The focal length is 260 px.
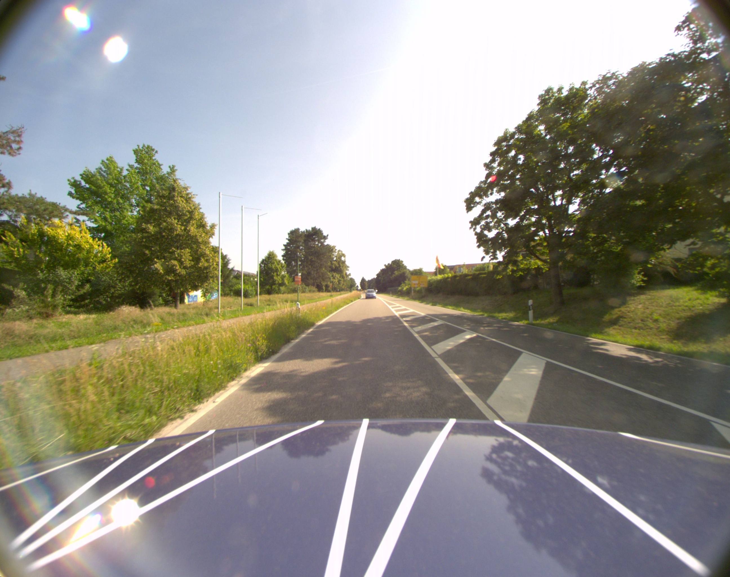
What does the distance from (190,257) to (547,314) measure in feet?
68.5

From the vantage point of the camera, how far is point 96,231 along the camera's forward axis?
26.6 metres

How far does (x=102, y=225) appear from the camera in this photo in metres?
24.9

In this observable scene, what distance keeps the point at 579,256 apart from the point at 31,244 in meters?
30.6

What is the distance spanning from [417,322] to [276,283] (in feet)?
108

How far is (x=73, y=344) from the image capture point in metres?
7.78

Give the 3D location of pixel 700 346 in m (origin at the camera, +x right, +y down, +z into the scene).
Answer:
(8.69, 1.44, 6.68)

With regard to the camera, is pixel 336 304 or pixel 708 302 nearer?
pixel 708 302

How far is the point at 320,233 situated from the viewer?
72.9 m

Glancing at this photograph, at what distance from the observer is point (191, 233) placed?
1572 centimetres

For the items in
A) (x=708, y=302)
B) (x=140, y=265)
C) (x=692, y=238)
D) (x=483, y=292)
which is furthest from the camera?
(x=483, y=292)

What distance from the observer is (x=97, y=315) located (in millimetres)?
14775

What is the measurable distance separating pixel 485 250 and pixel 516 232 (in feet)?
14.5

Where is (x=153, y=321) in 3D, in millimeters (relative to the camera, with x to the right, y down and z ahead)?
(-8964, 1271, 10792)

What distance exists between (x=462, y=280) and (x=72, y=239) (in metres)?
29.8

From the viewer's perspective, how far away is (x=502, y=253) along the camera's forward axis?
17.6m

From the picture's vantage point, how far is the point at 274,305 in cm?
2453

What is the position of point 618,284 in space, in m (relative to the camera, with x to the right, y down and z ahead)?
(11.19, -0.31, 11.36)

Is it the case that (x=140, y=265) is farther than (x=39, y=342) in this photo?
Yes

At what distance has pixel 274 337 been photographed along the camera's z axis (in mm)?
7285

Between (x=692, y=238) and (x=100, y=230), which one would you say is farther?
(x=100, y=230)

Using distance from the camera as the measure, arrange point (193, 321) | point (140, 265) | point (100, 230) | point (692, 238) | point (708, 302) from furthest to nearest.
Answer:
1. point (100, 230)
2. point (140, 265)
3. point (193, 321)
4. point (708, 302)
5. point (692, 238)

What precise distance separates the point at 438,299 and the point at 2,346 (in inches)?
1214
